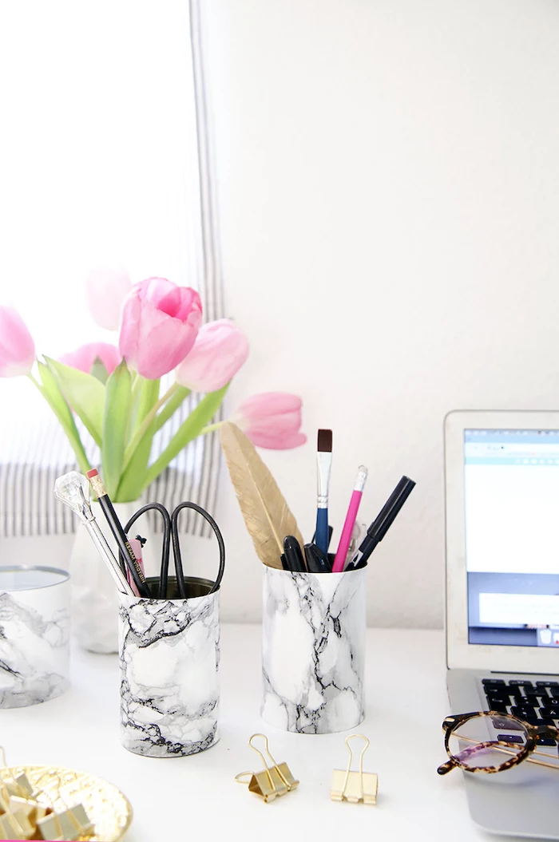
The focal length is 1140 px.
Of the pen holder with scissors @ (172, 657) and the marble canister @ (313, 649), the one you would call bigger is the pen holder with scissors.
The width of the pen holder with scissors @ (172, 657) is 6.3 cm.
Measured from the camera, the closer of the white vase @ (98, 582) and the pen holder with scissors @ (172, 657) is the pen holder with scissors.
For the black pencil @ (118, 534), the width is 0.6 cm.
